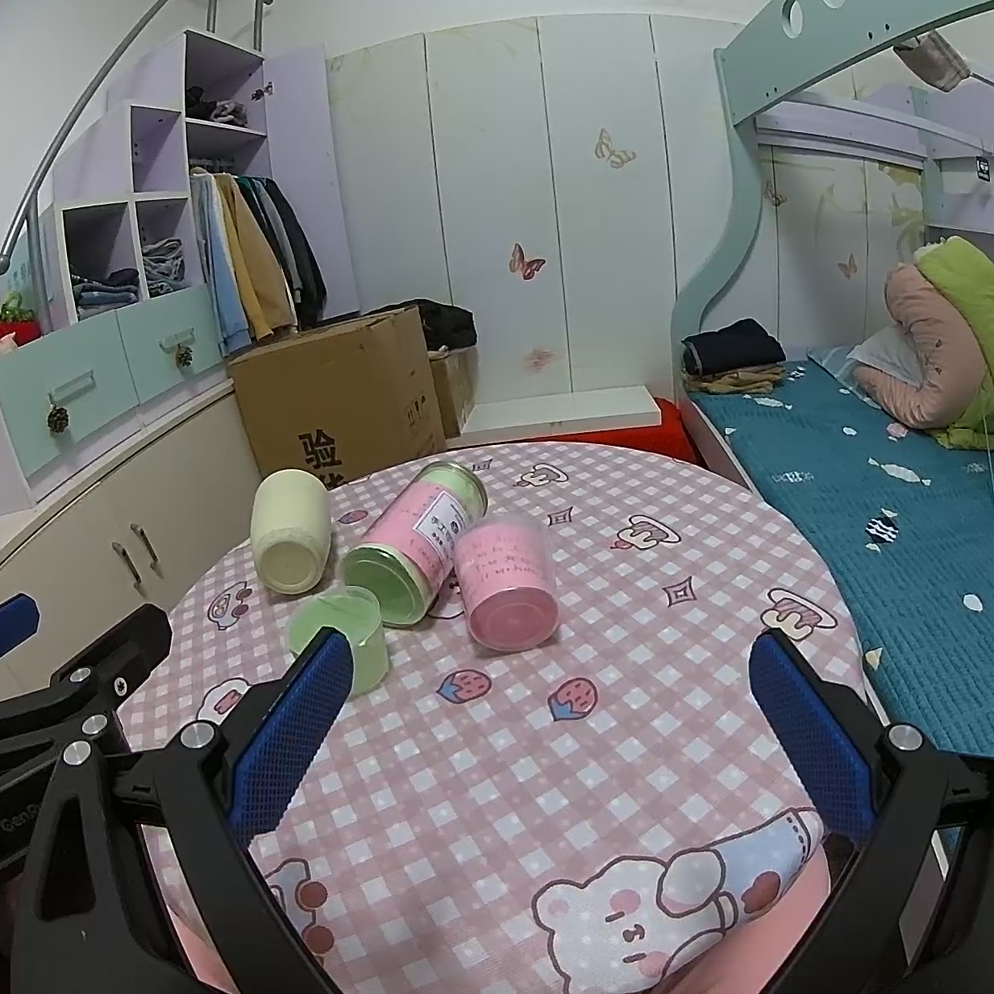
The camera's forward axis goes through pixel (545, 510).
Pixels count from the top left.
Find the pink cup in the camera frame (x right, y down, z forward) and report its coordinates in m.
-0.029, 0.038, 0.301
